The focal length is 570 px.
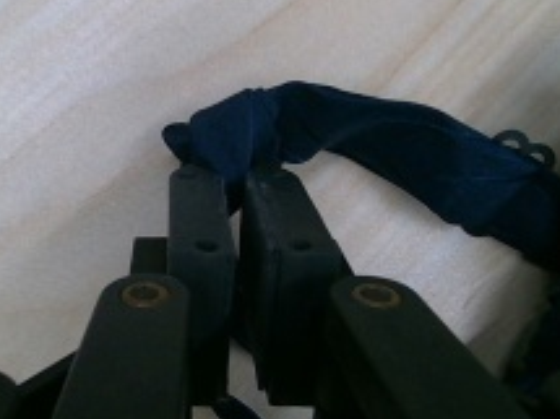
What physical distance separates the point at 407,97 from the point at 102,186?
0.067 metres

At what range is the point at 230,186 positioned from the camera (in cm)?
10.0

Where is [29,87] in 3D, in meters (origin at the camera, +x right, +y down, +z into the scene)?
(-0.053, -0.026, 0.113)

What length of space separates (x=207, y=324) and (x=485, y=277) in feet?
0.227

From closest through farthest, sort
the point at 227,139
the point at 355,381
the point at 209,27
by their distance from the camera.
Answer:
the point at 355,381 → the point at 227,139 → the point at 209,27

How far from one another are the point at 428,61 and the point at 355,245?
4.2 centimetres

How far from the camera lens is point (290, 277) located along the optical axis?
0.268 ft

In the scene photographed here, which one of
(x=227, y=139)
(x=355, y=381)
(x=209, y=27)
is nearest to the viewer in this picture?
(x=355, y=381)

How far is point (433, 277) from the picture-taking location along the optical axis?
0.125 meters

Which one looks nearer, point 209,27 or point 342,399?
point 342,399

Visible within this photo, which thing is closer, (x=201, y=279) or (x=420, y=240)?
(x=201, y=279)

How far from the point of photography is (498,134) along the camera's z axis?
127 millimetres

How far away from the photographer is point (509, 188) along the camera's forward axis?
0.392 feet

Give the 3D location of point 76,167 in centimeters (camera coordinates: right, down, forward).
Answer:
(-4.3, -0.9, 11.4)

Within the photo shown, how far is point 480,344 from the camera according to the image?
0.126m

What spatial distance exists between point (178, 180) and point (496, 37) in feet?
0.255

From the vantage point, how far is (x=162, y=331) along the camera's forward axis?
0.067 metres

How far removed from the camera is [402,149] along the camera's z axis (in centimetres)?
11.7

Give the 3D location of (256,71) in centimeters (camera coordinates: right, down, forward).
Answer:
(-0.5, -2.9, 12.0)

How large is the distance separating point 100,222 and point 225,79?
0.040m

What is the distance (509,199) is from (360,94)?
0.036 meters

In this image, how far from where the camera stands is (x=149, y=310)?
70mm

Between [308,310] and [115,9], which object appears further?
[115,9]
